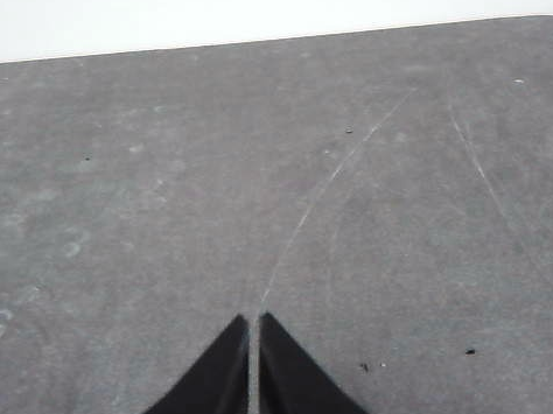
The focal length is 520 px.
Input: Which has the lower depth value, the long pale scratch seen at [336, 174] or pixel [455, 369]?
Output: pixel [455, 369]
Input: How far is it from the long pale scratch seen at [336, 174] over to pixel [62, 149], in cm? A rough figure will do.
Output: 24 cm
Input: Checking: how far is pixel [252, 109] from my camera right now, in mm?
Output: 516 mm
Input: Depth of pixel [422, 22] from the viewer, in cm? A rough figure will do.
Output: 71 cm
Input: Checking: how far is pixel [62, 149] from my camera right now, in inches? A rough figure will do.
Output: 18 in
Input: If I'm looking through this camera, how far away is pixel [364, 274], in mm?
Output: 312 mm
